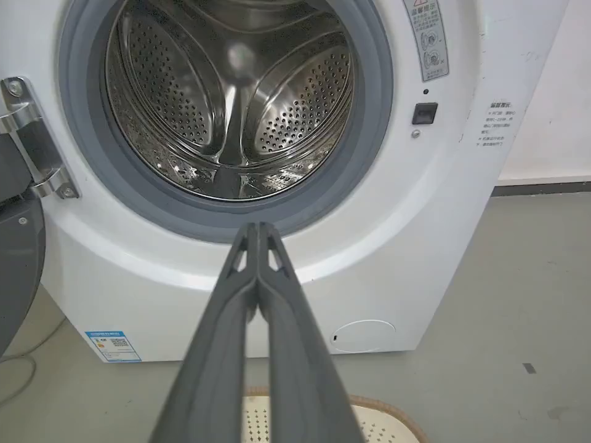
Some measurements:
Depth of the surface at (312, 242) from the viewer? Around 42.7 centimetres
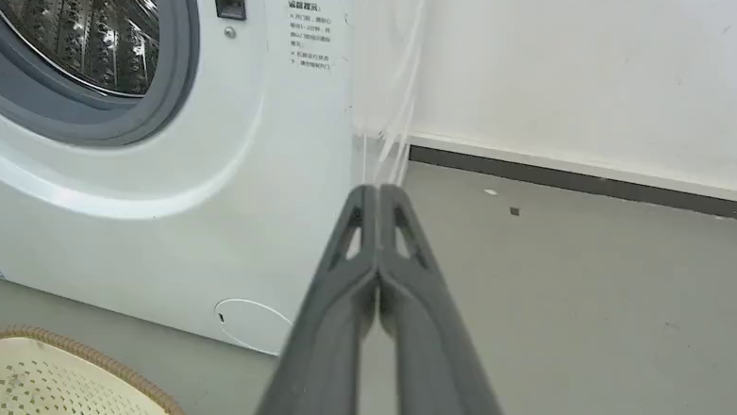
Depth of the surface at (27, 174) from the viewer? Around 53.0 centimetres
